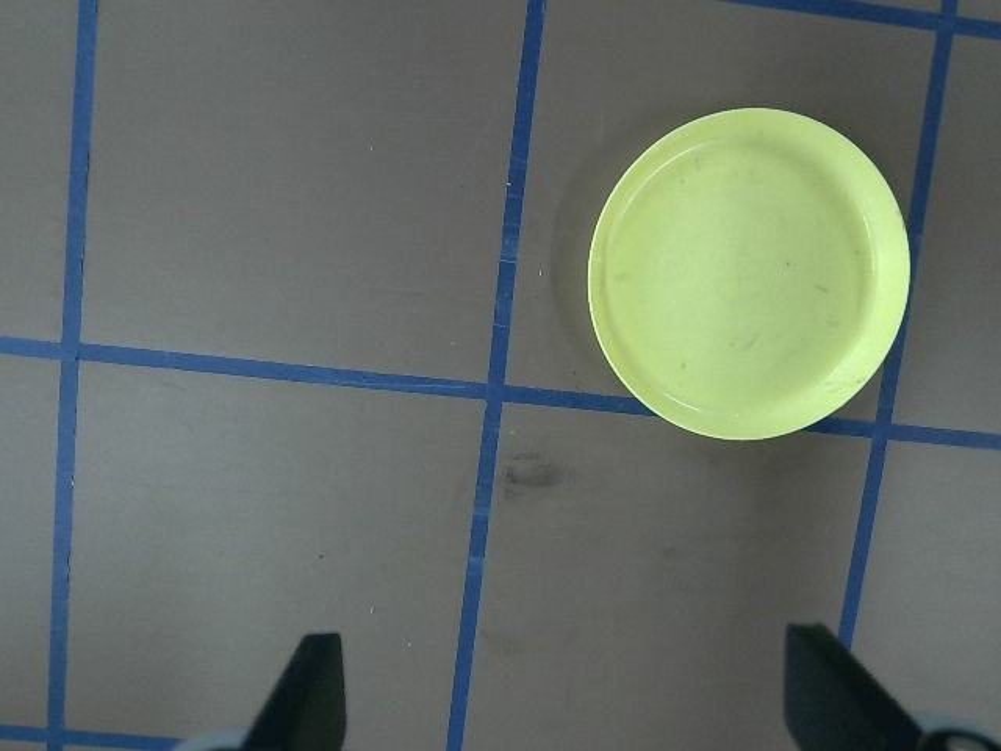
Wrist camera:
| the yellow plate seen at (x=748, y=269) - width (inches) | 7 |
